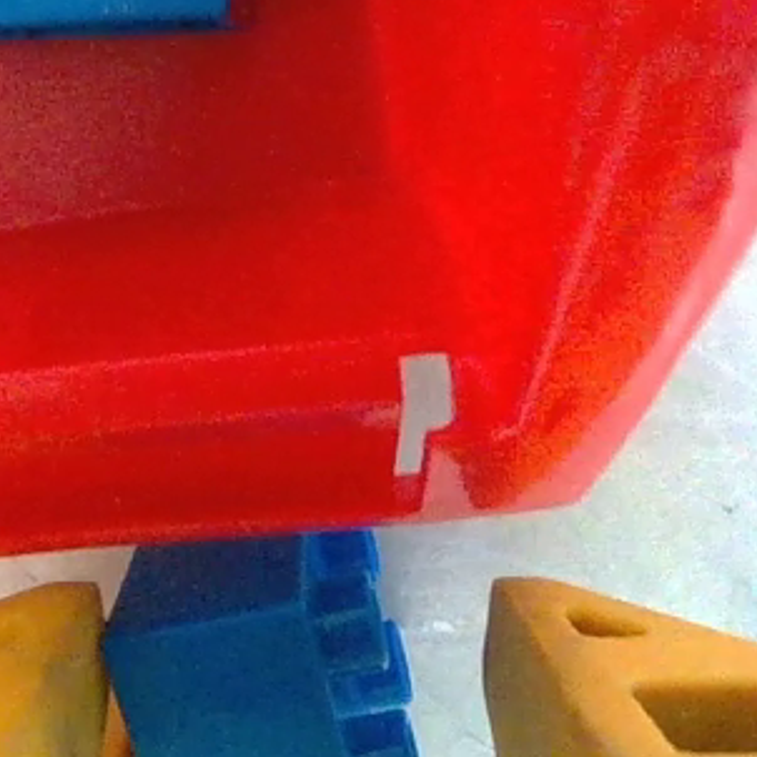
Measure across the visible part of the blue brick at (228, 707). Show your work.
Actual span ≈ 2.7 cm
Endpoints: (126, 717), (408, 691)
Apparent span = √((408 − 126)² + (717 − 691)²) = 283 px
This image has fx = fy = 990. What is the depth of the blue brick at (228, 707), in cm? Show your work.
Depth = focal length × actual span ÷ apparent span = 990 × 2.7 ÷ 283 = 9.4 cm
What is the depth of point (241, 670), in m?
0.088
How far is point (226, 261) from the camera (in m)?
0.087
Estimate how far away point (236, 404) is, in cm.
6.8
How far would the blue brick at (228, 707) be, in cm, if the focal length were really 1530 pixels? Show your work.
Depth = focal length × actual span ÷ apparent span = 1530 × 2.7 ÷ 283 = 14.6 cm
